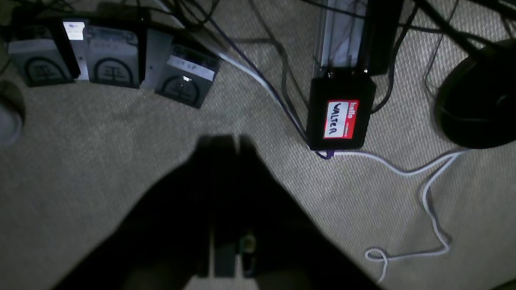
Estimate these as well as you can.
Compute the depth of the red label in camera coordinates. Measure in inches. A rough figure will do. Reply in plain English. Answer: Roughly 23in.
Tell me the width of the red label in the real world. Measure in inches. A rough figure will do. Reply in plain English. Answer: 2in
